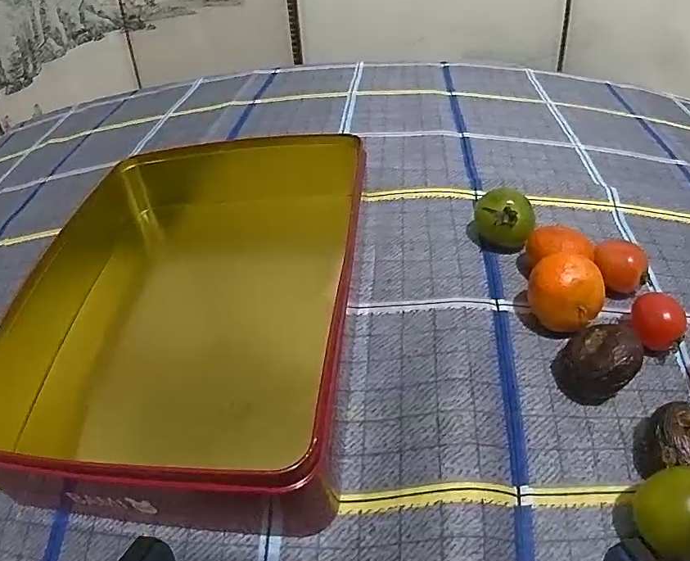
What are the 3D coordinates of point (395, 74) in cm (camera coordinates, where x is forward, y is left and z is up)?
(55.7, -5.4, 24.5)

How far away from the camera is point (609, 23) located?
2.509ft

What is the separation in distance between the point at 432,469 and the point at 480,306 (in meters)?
0.10

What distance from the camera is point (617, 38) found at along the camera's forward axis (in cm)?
77.6

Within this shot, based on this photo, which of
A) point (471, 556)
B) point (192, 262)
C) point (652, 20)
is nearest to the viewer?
point (471, 556)

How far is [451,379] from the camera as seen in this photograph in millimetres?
224

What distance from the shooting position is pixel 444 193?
346 millimetres

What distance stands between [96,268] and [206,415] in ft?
0.51

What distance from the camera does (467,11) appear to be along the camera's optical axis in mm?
818

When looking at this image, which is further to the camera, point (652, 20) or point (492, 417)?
point (652, 20)

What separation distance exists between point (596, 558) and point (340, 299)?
0.475ft

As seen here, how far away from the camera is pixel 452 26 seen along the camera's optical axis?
84.3cm

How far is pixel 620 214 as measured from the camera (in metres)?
0.32

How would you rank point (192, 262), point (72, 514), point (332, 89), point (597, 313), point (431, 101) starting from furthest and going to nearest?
point (332, 89)
point (431, 101)
point (192, 262)
point (597, 313)
point (72, 514)

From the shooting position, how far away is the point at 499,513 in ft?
0.57

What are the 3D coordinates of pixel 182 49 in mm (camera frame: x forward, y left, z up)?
(1018, 365, 537)

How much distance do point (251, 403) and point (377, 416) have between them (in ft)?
0.19

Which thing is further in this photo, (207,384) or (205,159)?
(205,159)

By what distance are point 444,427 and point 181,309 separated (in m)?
0.16

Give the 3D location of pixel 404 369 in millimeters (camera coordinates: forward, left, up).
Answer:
(232, -28, -42)

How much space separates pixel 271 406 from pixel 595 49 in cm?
92.6

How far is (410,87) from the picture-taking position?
520 millimetres

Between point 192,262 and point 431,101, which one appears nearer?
point 192,262
